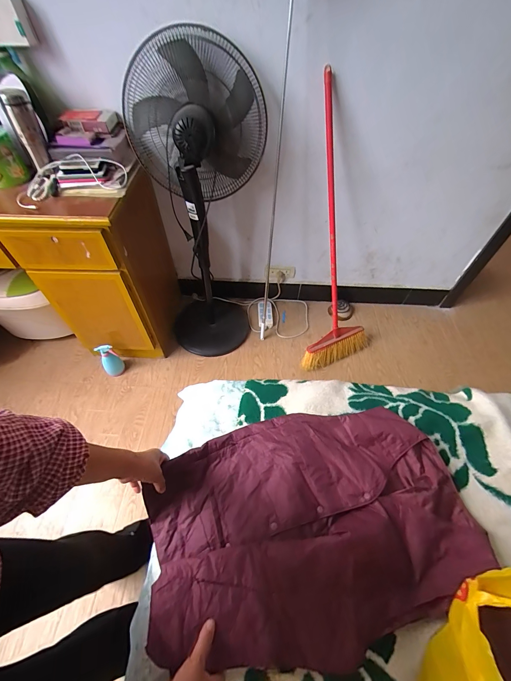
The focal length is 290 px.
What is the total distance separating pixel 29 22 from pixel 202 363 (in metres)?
1.331

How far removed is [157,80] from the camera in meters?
1.008

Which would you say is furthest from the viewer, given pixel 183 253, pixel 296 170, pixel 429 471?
pixel 183 253

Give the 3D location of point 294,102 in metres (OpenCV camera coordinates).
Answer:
(0.123, -0.744, 0.914)

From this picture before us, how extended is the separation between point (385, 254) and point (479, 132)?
1.746ft

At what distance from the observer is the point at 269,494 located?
586 millimetres

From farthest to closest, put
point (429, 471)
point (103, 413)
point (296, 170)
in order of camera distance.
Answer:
point (103, 413), point (296, 170), point (429, 471)

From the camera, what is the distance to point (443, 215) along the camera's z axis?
1270 mm

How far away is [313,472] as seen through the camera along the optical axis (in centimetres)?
60.5

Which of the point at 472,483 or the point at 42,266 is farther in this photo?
the point at 42,266

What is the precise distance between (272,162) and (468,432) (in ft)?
3.395

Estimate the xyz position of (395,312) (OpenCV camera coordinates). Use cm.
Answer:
(80.1, -16.1, 167.6)

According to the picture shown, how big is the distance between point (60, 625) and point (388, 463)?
3.425ft

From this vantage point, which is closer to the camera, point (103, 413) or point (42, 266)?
point (42, 266)

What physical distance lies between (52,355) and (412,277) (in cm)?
190.5

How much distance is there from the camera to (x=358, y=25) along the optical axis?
2.615 feet

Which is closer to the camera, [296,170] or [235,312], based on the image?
[296,170]

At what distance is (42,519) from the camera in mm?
978

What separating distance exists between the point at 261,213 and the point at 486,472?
45.64 inches

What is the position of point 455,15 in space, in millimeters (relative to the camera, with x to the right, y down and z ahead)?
(546, -886, 796)

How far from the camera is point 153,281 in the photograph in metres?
1.455

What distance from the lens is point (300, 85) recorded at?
87.8 centimetres

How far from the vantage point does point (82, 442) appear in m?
0.408
